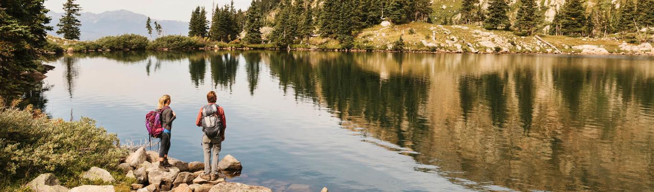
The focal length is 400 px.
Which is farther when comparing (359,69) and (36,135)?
(359,69)

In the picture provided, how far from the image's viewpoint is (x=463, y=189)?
18.3 m

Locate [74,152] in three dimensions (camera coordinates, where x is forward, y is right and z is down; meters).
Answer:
(15.34, -9.64, 2.17)

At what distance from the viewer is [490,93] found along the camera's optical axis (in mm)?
49219

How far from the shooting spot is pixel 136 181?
1566cm

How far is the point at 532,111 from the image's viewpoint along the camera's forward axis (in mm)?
37938

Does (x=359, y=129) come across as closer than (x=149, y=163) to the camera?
No

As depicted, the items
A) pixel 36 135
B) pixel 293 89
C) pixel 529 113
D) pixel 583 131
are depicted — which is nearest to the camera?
pixel 36 135

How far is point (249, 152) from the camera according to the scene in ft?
78.2

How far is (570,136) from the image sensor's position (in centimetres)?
2850

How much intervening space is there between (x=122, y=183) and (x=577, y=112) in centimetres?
3854

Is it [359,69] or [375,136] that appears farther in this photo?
[359,69]

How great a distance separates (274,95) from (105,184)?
33.8m

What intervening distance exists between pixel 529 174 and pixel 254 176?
13.9 m

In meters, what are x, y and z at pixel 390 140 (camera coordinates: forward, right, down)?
(27.23, 4.34, 3.04)

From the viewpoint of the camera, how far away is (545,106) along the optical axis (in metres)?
40.8

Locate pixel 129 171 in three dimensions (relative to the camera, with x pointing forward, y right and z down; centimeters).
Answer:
(1609, -791, 301)

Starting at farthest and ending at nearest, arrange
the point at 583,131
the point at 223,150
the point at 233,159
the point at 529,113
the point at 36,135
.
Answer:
the point at 529,113 → the point at 583,131 → the point at 223,150 → the point at 233,159 → the point at 36,135

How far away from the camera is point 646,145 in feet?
86.4

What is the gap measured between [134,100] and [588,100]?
49.4m

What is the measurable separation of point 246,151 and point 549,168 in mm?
16908

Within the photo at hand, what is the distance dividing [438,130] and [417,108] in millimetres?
9140

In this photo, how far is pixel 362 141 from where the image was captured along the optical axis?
27016mm
